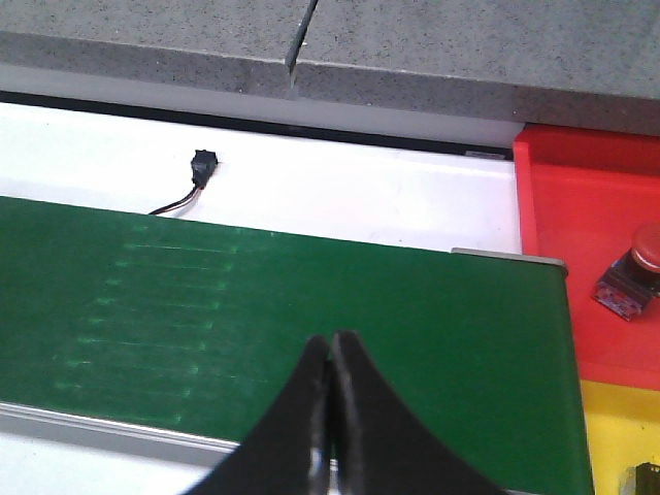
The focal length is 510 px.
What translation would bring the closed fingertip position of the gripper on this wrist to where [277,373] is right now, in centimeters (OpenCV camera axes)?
(-3.2, 5.1, 18.9)

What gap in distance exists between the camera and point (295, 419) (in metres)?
0.08

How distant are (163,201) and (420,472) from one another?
45.0cm

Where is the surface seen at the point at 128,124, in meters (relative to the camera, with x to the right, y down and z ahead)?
(-0.211, -0.119, 0.544)

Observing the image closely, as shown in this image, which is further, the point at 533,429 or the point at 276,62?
the point at 276,62

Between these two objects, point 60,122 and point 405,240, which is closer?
point 405,240

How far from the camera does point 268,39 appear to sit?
0.47 metres

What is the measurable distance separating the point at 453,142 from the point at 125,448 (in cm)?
39.7

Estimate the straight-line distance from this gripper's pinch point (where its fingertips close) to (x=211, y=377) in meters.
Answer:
0.21

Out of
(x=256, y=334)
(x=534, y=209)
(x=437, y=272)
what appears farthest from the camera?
(x=534, y=209)

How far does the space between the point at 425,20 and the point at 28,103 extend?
0.43m

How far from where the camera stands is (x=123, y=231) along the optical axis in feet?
1.21

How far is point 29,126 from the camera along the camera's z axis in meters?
0.54

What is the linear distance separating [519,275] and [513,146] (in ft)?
0.61

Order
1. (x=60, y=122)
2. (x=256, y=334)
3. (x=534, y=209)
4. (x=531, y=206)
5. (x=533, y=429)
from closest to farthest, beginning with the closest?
(x=533, y=429), (x=256, y=334), (x=531, y=206), (x=534, y=209), (x=60, y=122)

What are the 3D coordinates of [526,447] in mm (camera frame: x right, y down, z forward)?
(110, 116, 281)

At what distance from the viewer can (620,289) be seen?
38.8cm

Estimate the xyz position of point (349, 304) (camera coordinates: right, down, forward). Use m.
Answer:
(0.015, 0.045, 0.333)

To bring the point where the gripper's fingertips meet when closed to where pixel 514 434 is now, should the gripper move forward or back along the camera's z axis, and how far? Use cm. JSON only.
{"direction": "forward", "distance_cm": 16.9}

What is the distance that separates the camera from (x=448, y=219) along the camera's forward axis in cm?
46.6

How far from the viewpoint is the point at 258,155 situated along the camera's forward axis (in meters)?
0.52

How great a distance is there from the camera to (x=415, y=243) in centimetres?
44.8

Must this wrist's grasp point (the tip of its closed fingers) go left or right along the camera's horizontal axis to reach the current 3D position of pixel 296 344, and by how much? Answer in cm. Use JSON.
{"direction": "left", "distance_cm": 2.2}

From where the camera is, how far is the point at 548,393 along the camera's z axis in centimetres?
29.9

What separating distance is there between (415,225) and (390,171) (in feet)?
0.23

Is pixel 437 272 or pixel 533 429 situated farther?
pixel 437 272

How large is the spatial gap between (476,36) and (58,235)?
0.40 metres
